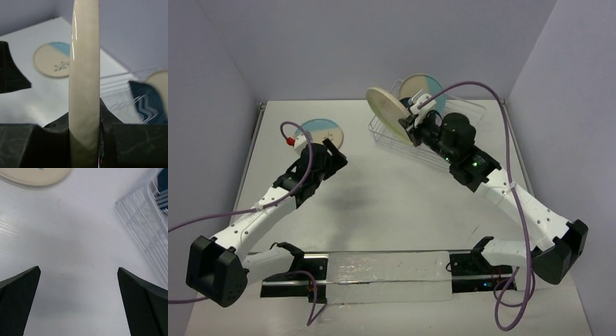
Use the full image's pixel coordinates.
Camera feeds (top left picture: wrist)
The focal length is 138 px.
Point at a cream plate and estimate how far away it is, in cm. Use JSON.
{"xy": [84, 70], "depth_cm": 7.2}
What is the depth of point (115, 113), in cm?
53.3
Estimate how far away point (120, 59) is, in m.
0.67
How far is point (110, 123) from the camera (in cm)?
7.8
